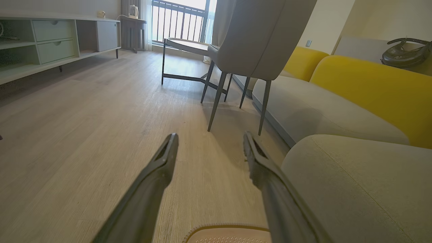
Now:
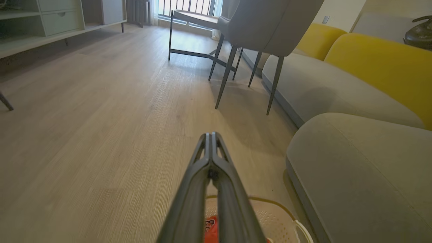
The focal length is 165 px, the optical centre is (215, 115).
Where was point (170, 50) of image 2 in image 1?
[163, 75]
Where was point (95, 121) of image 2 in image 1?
[86, 148]
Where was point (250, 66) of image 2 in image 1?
[240, 88]
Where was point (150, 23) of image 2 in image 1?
[143, 49]
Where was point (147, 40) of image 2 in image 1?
[141, 65]
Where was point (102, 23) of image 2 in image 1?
[97, 50]
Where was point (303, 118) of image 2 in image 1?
[294, 138]
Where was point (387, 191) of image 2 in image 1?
[375, 212]
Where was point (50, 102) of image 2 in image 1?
[40, 129]
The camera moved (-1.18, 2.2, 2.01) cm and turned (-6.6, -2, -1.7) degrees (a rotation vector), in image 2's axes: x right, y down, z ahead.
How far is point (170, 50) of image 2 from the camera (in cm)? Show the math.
Match in image 1: (163, 75)
Lens distortion: small
Corrected for the turn = (163, 75) rotated by (6.6, 2, 1.7) degrees = (169, 53)
Disparity in y = 53 - 50 = 3 px, too small to triangulate
Estimated depth ≈ 170.3 cm
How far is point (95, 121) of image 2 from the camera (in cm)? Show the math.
Match in image 1: (86, 148)
Lens distortion: small
Corrected for the turn = (86, 148) rotated by (6.6, 2, 1.7) degrees = (96, 124)
Disparity in y = 124 - 121 = 3 px, too small to triangulate
Estimated depth ≈ 79.6 cm
